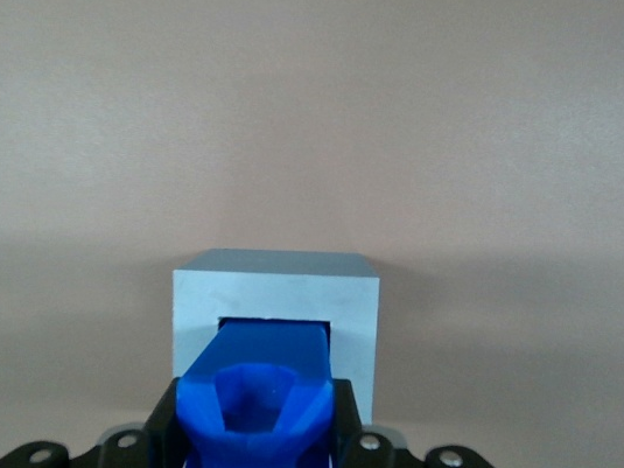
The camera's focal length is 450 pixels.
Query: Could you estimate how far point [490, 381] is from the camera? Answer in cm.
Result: 28.2 centimeters
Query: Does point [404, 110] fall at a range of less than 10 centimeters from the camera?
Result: No
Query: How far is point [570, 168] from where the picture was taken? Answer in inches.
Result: 10.7 inches
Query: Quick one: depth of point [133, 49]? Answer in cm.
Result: 26.2 centimeters
